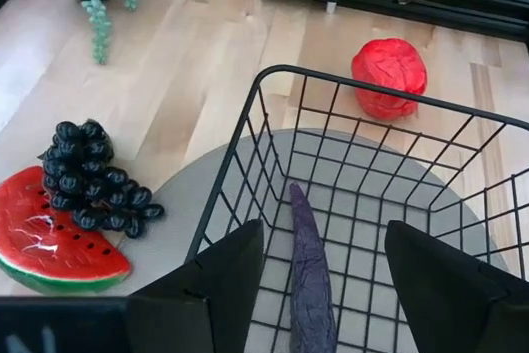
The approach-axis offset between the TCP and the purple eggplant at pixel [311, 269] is 0.129 metres.
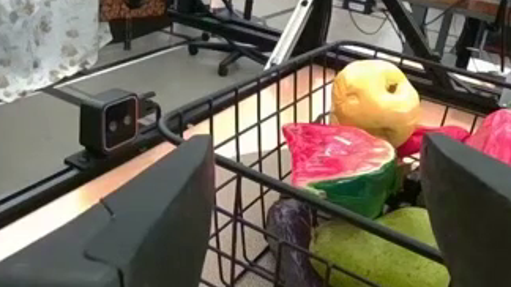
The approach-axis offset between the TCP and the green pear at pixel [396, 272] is 0.122 metres.
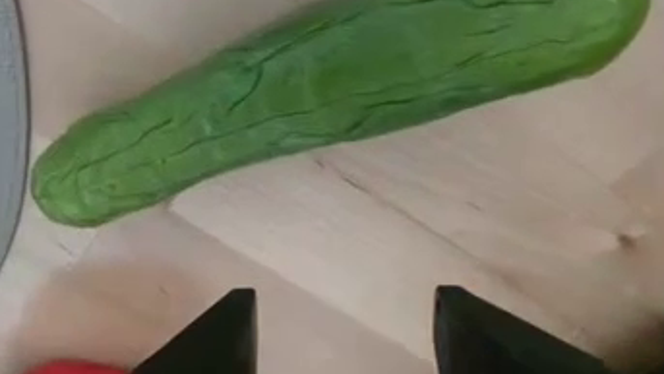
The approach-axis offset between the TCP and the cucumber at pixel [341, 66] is 0.054 metres.
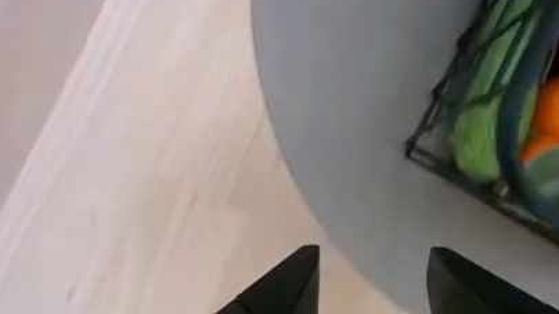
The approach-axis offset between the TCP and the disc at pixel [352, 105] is 0.125 metres.
